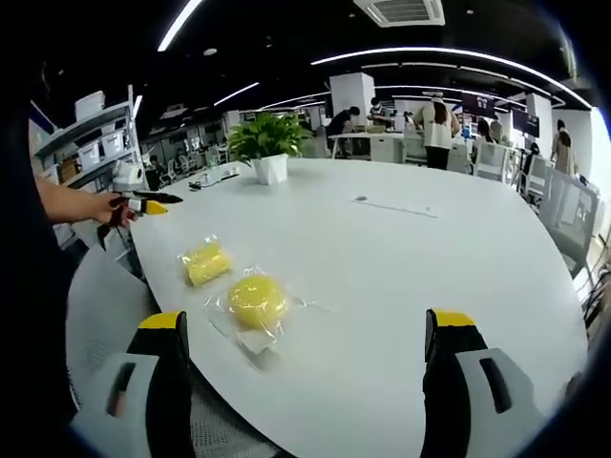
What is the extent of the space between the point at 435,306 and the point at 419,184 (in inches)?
24.31

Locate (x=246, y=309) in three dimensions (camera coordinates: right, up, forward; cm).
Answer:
(-7.9, -11.1, 24.2)

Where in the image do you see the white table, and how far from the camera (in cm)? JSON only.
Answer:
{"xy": [410, 285], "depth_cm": 28.5}

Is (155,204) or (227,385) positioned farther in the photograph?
(155,204)

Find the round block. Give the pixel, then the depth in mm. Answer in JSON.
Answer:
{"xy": [256, 299], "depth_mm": 253}

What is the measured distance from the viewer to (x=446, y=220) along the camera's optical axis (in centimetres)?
44.3

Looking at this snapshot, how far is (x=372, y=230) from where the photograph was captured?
45.2cm

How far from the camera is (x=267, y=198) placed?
72.8 centimetres

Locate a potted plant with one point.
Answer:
[265,147]

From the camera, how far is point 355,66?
388.2cm

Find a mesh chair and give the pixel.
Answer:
[104, 316]

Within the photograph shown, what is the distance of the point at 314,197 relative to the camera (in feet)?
2.235

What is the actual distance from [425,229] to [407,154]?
300.0 cm

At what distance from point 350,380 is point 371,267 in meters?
0.206

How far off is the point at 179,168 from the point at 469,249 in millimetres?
6644

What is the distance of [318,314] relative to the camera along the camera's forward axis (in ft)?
0.874

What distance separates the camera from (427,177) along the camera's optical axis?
797mm

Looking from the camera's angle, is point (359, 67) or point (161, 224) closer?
point (161, 224)

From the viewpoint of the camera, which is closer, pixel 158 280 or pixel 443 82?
pixel 158 280

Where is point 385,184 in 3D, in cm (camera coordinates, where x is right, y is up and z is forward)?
(31.0, 16.3, 74.5)

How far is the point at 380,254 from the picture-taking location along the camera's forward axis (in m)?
0.369

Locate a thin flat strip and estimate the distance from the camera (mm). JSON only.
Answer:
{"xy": [391, 208], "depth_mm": 545}

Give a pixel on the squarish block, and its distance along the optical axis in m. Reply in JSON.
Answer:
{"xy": [206, 262], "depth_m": 0.348}
